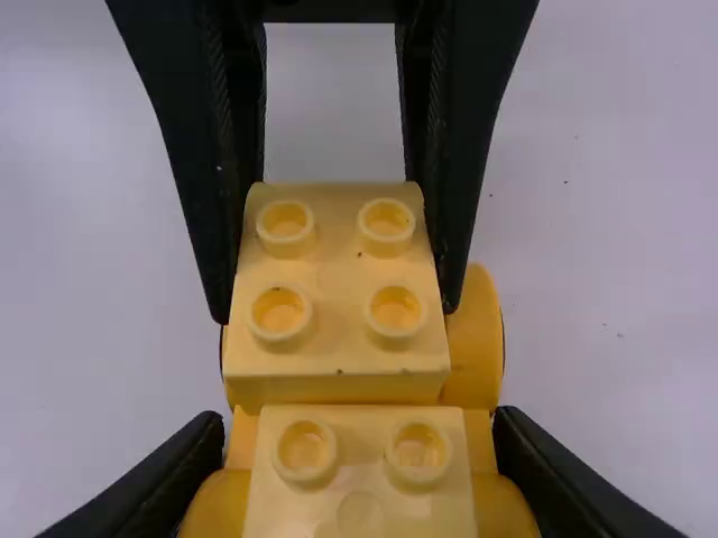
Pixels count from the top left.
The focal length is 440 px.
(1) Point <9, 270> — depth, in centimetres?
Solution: I'd estimate 13.5 centimetres.
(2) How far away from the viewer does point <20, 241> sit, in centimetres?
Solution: The camera is 14.2 centimetres from point <20, 241>.
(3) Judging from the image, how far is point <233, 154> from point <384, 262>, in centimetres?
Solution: Estimated: 3.0 centimetres.
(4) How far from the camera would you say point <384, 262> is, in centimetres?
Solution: The depth is 7.0 centimetres.
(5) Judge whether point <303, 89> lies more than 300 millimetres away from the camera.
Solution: nope
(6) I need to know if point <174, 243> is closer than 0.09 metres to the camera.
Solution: nope
